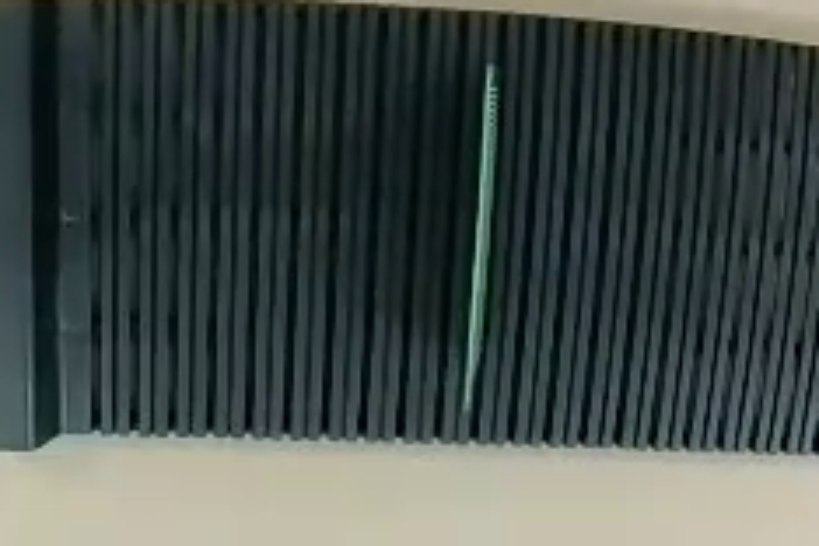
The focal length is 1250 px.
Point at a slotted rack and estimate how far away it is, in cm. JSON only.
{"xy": [169, 239], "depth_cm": 49.4}
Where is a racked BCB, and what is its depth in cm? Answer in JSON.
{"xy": [481, 253], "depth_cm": 49.7}
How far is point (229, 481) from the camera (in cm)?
54.6
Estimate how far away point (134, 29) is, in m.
0.47
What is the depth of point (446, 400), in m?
0.52
